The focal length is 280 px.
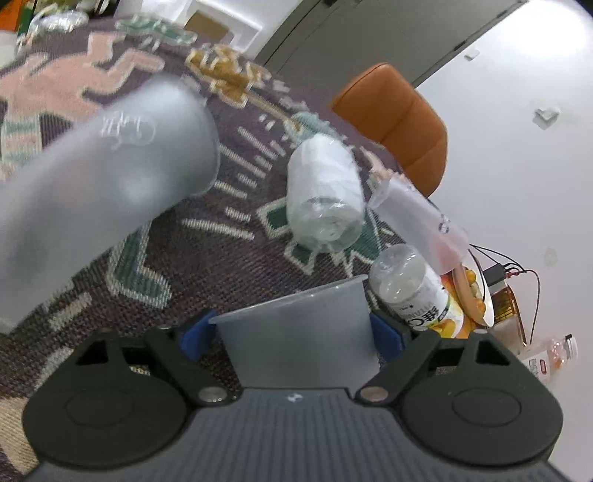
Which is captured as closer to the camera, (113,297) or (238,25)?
(113,297)

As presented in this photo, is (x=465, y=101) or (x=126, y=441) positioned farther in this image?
(x=465, y=101)

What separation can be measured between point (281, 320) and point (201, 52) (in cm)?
37.8

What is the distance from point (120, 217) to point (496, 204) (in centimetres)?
110.7

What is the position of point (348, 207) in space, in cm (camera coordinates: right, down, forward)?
(4.2, -3.1, 20.7)

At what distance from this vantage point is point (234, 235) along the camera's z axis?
0.206m

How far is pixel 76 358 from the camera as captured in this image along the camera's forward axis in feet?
0.206

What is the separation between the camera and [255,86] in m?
0.335

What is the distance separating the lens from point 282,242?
235 mm

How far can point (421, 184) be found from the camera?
80.6 centimetres

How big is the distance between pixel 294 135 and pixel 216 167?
0.213 metres

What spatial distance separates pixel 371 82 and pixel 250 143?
52.4 centimetres

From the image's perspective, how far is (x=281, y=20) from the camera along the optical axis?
1.124m

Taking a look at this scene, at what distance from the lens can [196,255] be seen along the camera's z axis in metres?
0.178

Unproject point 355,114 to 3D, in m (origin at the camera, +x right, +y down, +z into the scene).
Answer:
(0.163, -0.350, 0.651)

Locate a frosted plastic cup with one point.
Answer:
(300, 334)

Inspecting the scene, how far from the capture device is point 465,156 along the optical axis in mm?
997

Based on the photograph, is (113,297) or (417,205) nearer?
(113,297)
